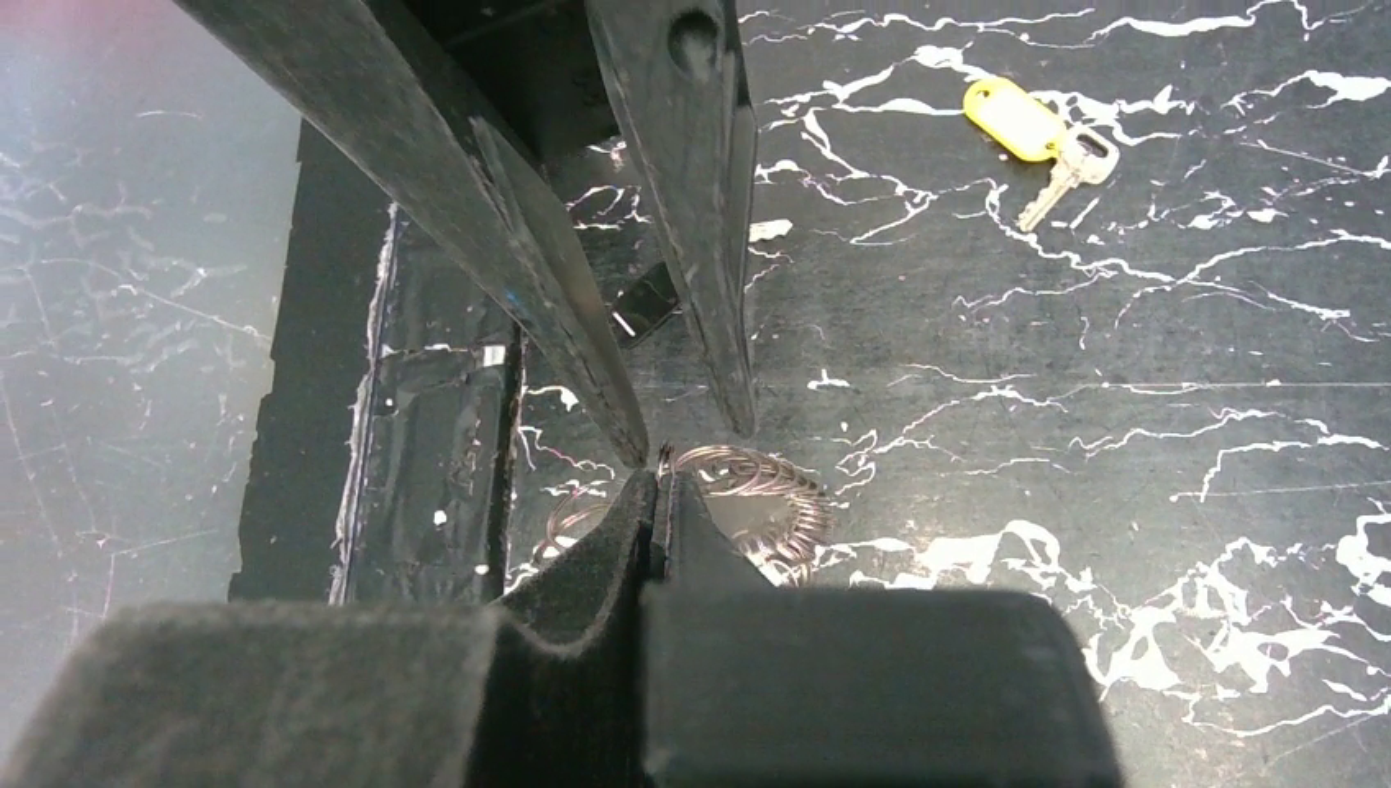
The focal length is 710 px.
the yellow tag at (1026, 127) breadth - 2.3 centimetres
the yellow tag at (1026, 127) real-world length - 4.7 centimetres
